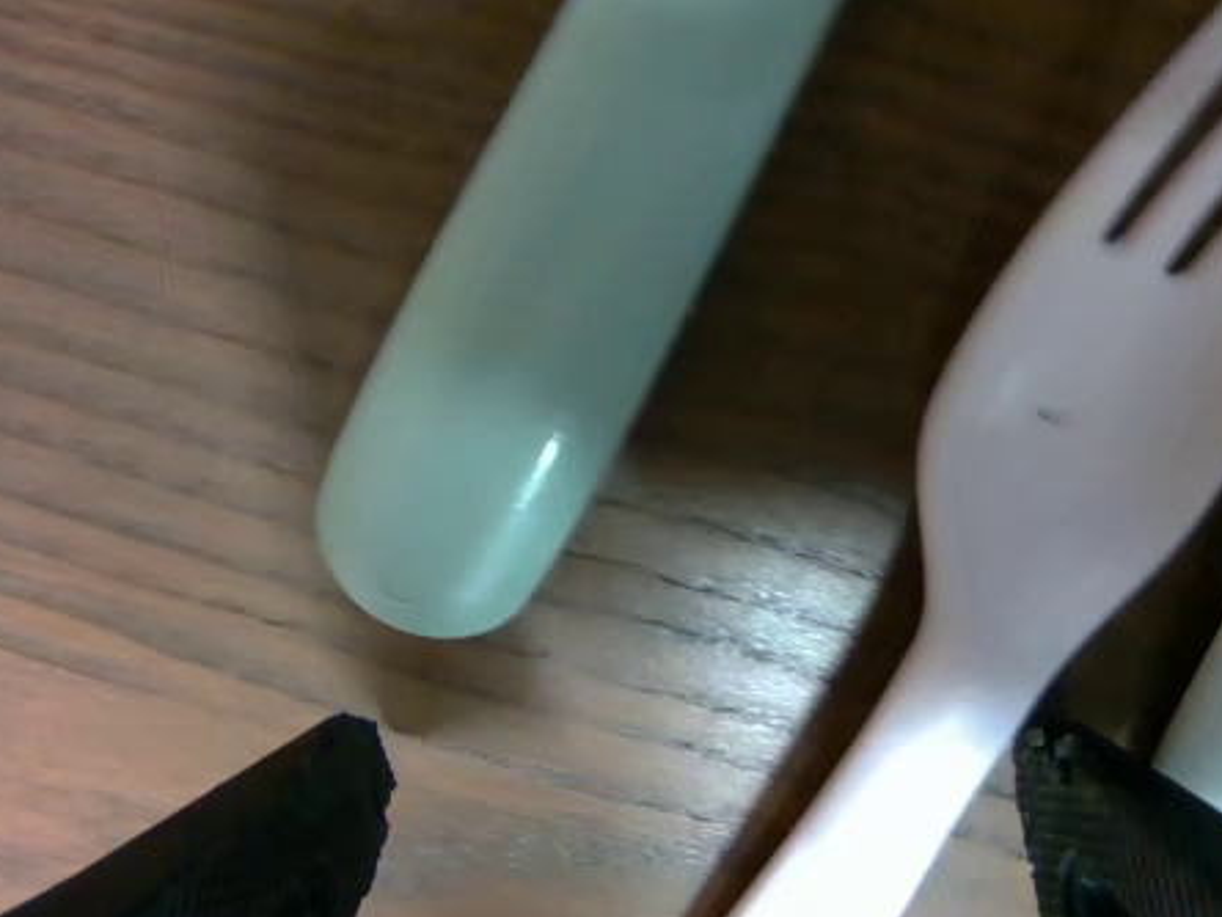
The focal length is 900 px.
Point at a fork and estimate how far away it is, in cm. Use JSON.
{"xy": [1129, 362], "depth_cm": 7.6}
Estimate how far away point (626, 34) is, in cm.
6.8
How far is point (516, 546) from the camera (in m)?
0.084
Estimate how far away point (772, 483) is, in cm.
8.5
